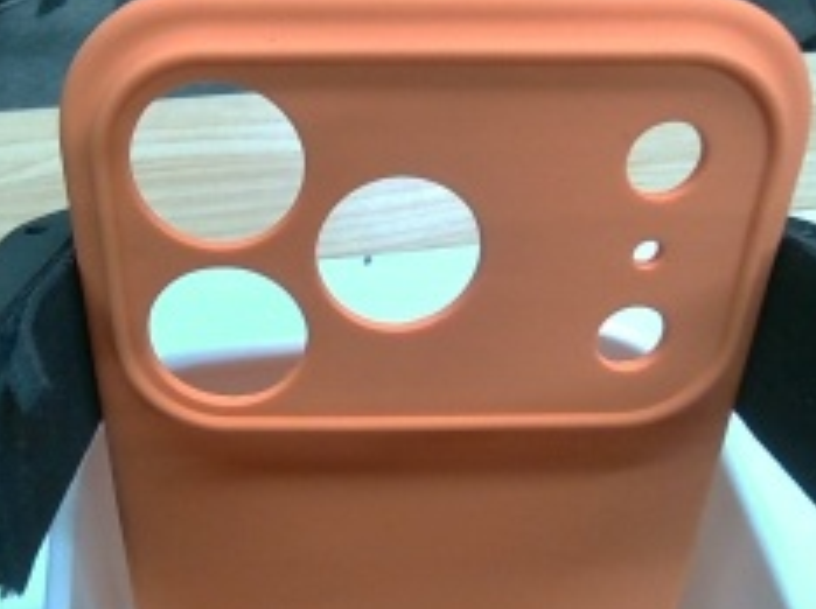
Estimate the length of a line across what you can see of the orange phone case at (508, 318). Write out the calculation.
Physical size ≈ 7.5 cm
Edges: (89, 318), (754, 318)
Size in pixels = 754 − 89 = 665 px
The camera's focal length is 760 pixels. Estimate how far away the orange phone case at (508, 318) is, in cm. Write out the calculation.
Distance = focal length × physical size / size in pixels = 760 × 7.5 / 665 = 8.6 cm
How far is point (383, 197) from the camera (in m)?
0.289
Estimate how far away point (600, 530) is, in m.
0.096
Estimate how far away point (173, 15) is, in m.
0.072
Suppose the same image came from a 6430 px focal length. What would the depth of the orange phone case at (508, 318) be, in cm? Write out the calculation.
Distance = focal length × physical size / size in pixels = 6430 × 7.5 / 665 = 72.5 cm
